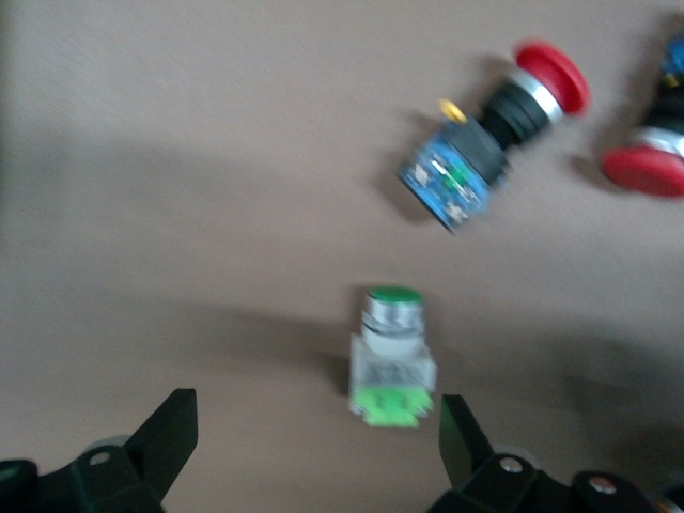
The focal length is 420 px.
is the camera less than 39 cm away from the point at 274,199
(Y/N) Y
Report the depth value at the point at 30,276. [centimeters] The camera is 21.0 cm from the point at 30,276.
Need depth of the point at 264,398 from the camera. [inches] It's 8.9 in away.
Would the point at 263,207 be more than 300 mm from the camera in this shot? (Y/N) N
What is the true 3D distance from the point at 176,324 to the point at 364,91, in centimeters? approx 15.0 cm
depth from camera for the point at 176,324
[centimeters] Roughly 21.6 cm.
